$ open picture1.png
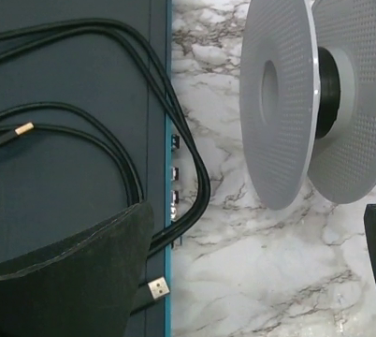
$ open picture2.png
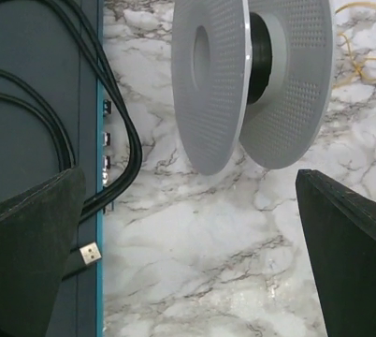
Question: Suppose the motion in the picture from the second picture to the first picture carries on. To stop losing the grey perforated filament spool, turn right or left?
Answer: right

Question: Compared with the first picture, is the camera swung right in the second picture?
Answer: yes

